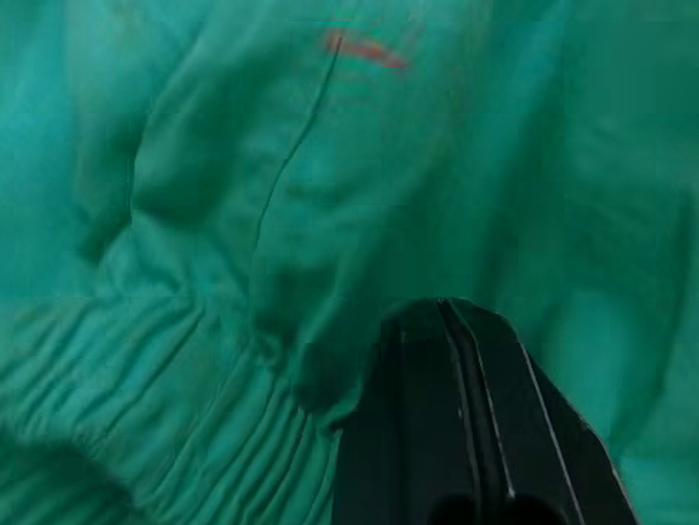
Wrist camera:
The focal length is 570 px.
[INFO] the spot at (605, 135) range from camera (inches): 3.7
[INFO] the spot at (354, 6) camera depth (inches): 3.3
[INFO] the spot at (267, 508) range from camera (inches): 2.8
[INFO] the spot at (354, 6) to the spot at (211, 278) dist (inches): 1.8
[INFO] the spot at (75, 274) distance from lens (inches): 3.4
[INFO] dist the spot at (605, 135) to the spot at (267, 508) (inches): 3.1
